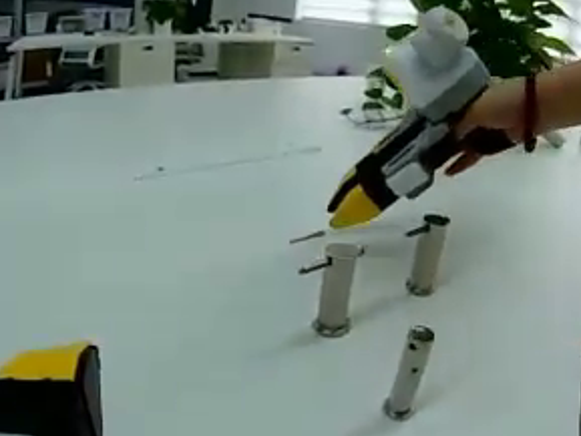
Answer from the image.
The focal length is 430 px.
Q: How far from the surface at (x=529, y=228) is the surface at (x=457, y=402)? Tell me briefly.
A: 29.9 cm
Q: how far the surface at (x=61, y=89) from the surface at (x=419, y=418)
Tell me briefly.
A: Straight line: 474.8 cm.
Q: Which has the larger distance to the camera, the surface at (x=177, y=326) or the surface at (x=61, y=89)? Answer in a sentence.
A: That would be the surface at (x=61, y=89).
